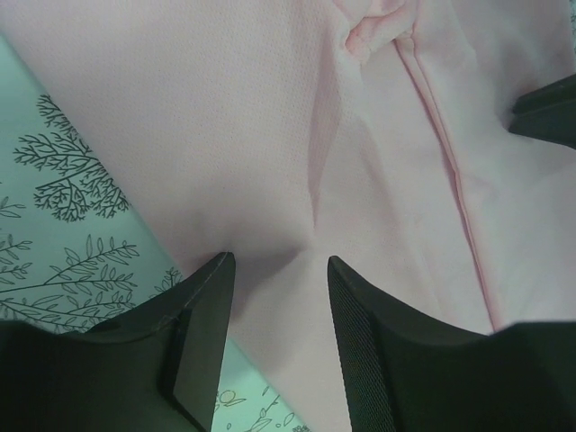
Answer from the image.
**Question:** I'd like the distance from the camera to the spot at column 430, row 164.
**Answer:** 181 mm

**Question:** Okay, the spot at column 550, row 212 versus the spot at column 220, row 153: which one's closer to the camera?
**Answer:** the spot at column 220, row 153

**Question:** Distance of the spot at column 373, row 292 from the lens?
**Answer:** 100 mm

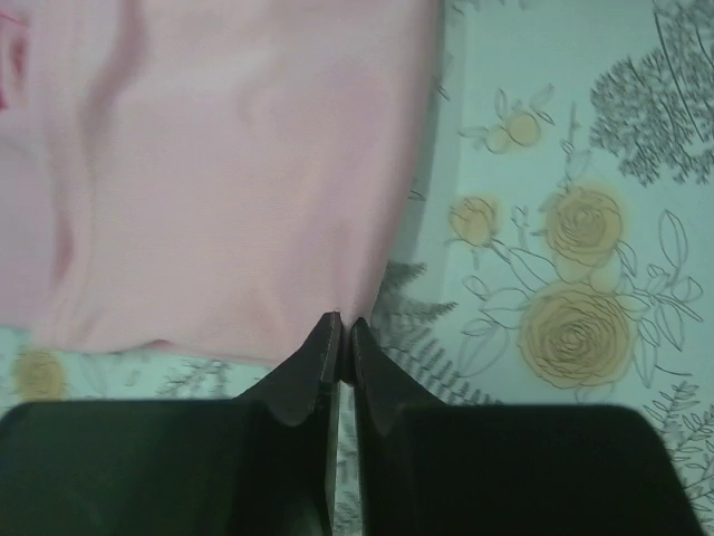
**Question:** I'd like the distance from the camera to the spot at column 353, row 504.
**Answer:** 180 mm

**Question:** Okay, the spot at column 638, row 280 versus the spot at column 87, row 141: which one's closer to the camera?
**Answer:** the spot at column 638, row 280

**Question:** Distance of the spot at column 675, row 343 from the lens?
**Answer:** 155 mm

